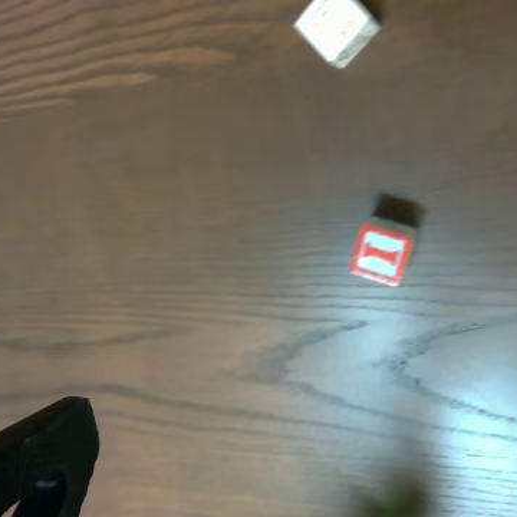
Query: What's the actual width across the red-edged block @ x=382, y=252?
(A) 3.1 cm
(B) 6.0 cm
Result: A
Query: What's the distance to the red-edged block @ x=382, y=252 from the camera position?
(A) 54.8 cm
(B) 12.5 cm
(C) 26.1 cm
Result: C
